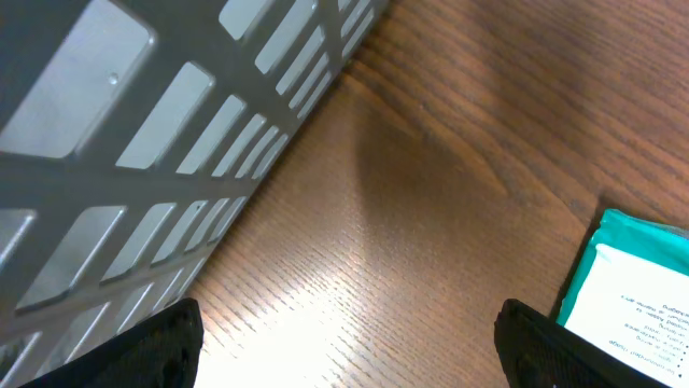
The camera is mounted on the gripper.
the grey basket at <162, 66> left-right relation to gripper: left
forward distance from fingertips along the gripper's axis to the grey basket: 1.7 cm
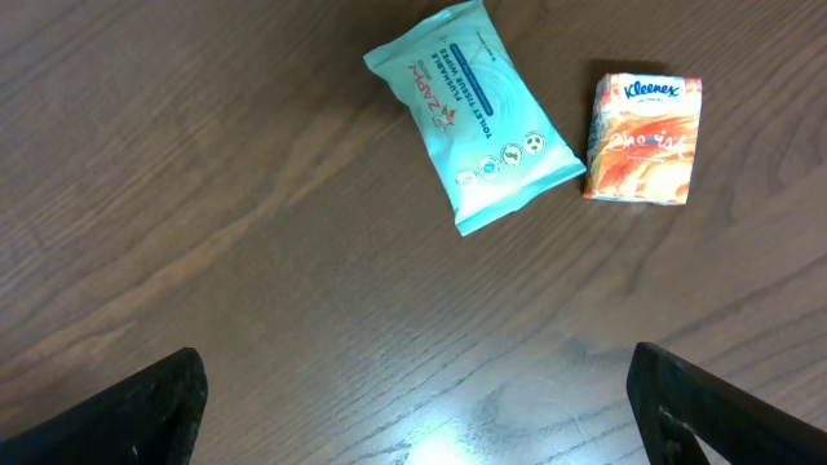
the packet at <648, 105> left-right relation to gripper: right
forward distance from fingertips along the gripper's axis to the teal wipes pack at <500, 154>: 17.6 cm
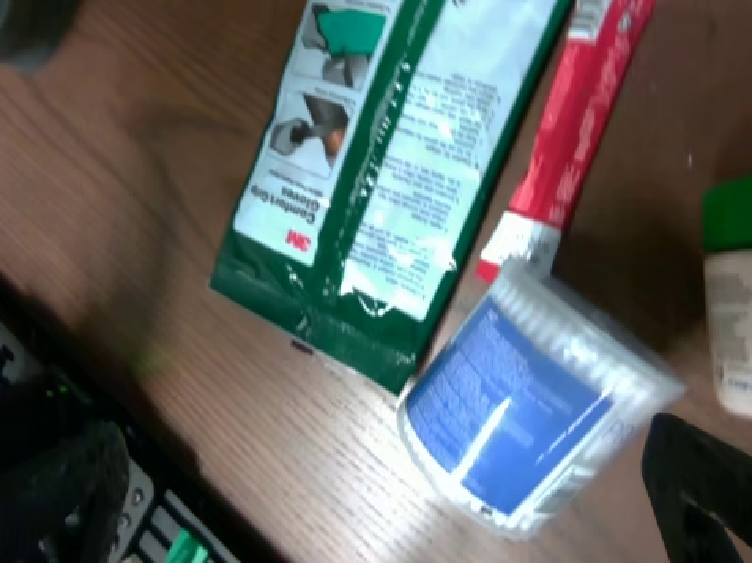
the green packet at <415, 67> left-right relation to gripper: right
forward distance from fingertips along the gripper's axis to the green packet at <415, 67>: 19.8 cm
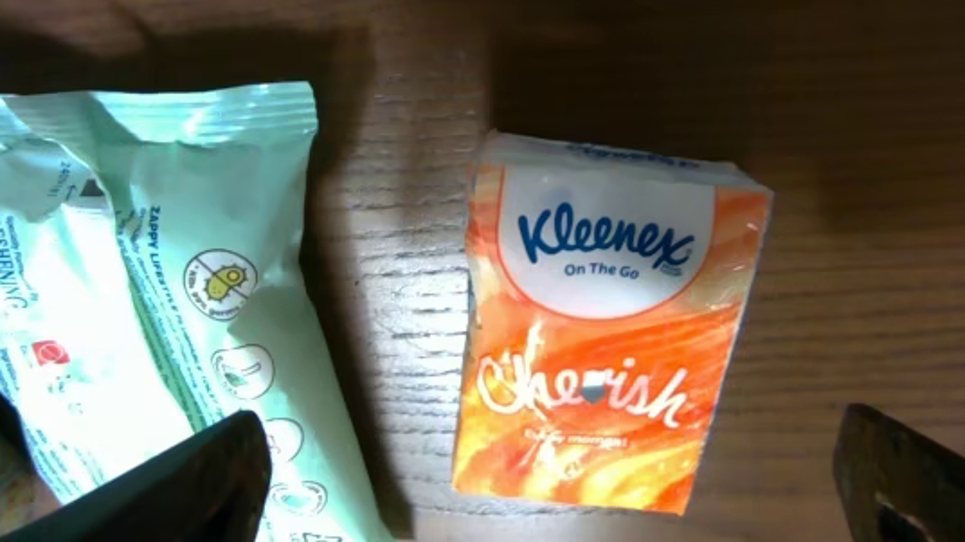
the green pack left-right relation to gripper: left
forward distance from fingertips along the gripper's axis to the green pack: 2.1 cm
